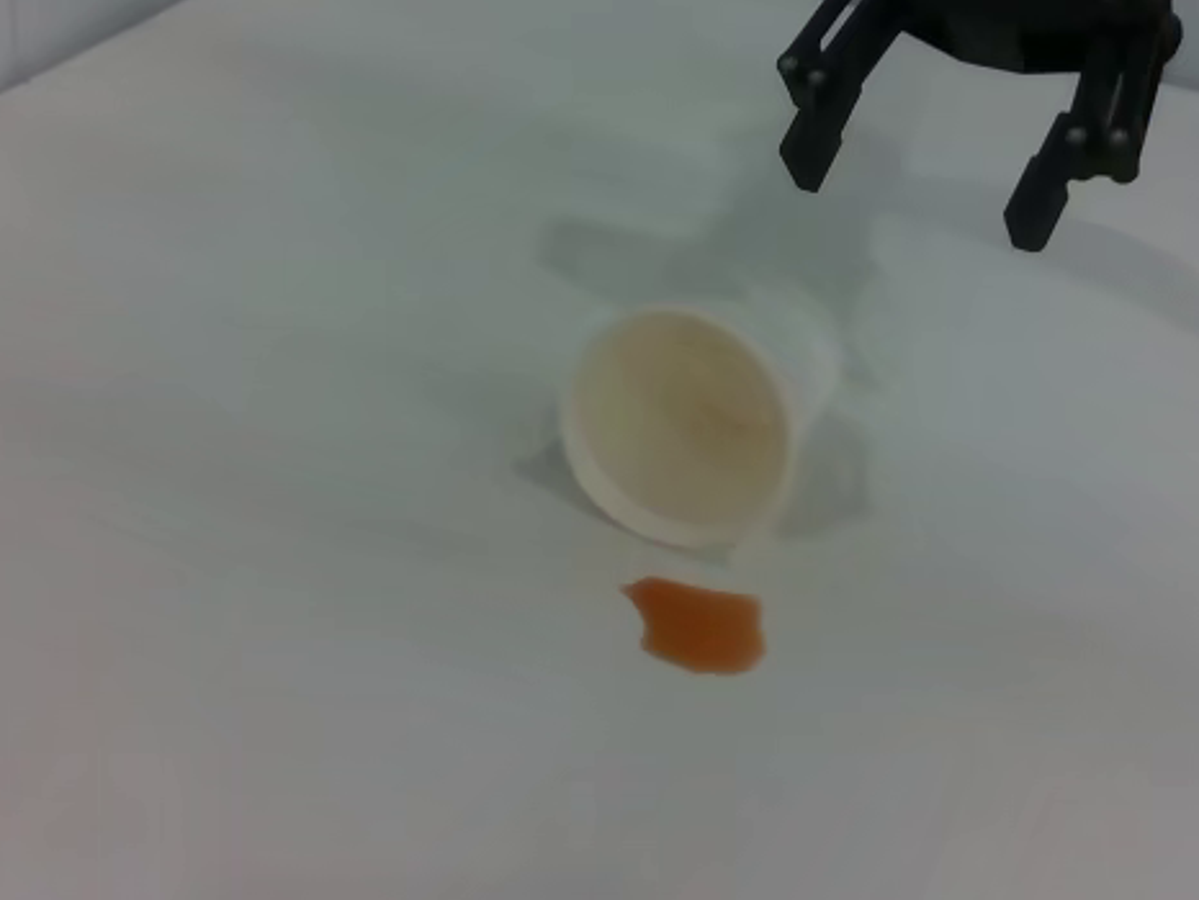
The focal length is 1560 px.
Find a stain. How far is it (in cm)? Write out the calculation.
Position in the image: (703, 628)
Opposite edges: (641, 617), (762, 643)
Size in the image = √((762 − 641)² + (643 − 617)²) = 124 px
Real size ≈ 3.3 cm
Depth = focal length × real size / size in the image = 1560 × 3.3 / 124 = 41.5 cm
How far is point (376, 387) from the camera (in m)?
0.501
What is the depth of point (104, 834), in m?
0.338
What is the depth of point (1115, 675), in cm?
43.9
